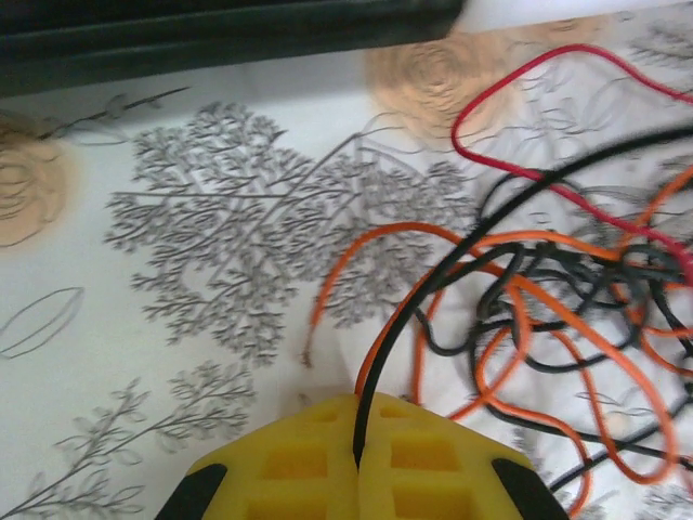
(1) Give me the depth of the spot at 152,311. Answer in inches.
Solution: Its depth is about 3.6 inches.
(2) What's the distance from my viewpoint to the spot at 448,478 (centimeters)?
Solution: I'd say 6.0 centimeters.
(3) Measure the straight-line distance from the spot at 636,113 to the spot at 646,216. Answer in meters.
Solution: The distance is about 0.029 meters.
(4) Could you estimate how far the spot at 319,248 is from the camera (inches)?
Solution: 3.9 inches from the camera.
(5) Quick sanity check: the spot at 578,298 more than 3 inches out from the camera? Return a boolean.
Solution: true
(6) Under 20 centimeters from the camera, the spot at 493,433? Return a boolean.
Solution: true
